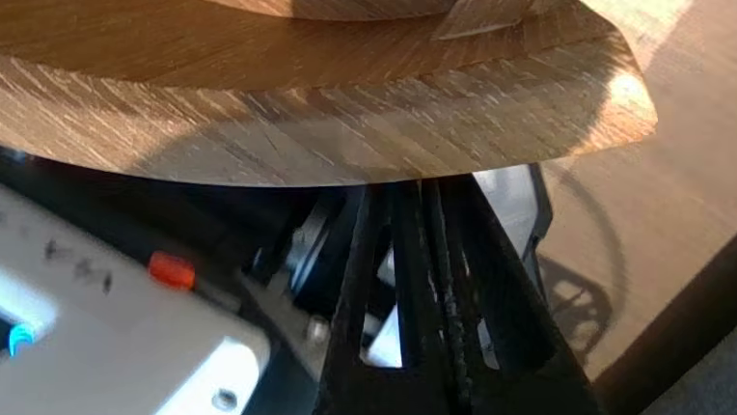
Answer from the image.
Prompt: Which has more distance from the camera: the spot at pixel [139, 361] or the spot at pixel [733, 413]?
Response: spot at pixel [733, 413]

Prompt: In this image, which is closer: the spot at pixel [184, 320] or the spot at pixel [701, 324]?
Response: spot at pixel [184, 320]

Prompt: how far away is the spot at pixel [196, 318] from the spot at pixel [733, 413]
(Unit: cm)
Response: 54.3

Prompt: Guess how far the spot at pixel [196, 318] is from the lens. (Unit: cm)
Response: 24.3

Prompt: Roughly how far is the spot at pixel [184, 320] from the spot at pixel [236, 357] in the actual scene in cm?
Response: 2.5

Prompt: What's the camera depth reading for the spot at pixel [236, 357] in cm?
Response: 24.5

